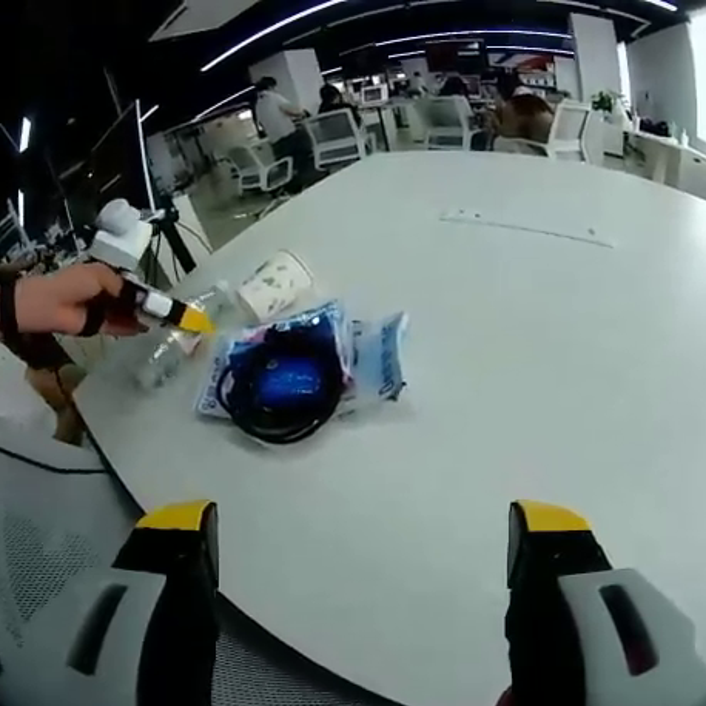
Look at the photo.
Q1. Can u tell how long the cup located at (x=282, y=278) is
A1. That's around 84 mm.

Q2. how wide would u say the cup located at (x=282, y=278) is
A2. Maybe 60 mm.

Q3. Distance of the cup located at (x=282, y=278) from the lens?
A3. Roughly 362 mm from the viewpoint.

